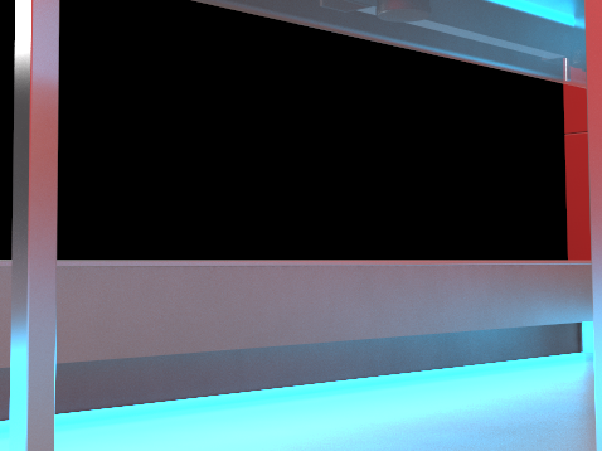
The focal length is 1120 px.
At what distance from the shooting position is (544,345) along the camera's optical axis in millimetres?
2963

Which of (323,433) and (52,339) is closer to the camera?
(52,339)

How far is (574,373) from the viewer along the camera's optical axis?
2438mm

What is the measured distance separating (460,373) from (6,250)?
104 cm

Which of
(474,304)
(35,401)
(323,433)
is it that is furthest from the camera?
(474,304)

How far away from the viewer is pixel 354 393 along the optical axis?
7.00ft

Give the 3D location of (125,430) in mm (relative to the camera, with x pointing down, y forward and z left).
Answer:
(302, 1702, 257)

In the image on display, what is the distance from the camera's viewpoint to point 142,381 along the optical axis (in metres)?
2.06

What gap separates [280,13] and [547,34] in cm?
29

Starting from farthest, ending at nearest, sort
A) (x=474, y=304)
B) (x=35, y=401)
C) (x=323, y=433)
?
(x=474, y=304) → (x=323, y=433) → (x=35, y=401)

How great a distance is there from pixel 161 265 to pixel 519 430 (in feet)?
2.10

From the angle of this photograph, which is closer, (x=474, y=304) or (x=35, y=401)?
(x=35, y=401)

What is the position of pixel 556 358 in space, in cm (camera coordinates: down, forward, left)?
(35, 288, -67)

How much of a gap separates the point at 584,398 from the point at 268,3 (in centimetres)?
117

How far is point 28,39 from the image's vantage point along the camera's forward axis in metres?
0.90

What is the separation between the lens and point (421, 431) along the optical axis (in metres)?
1.60

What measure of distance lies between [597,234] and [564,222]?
3.72m

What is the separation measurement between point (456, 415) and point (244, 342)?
407mm

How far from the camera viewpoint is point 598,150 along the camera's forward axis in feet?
1.73

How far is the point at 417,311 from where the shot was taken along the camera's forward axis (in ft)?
7.52

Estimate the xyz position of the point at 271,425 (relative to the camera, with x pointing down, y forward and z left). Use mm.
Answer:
(301, 1711, 43)

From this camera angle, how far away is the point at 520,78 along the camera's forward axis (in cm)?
398

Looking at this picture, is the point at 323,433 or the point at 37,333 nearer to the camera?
the point at 37,333
